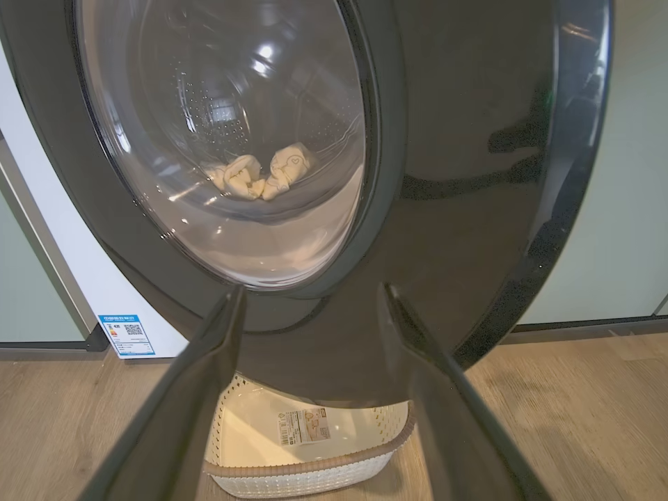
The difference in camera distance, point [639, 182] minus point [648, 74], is 3.7 in.
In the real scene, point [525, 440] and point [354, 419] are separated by 10.7 in, point to point.
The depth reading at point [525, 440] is 22.0 in.
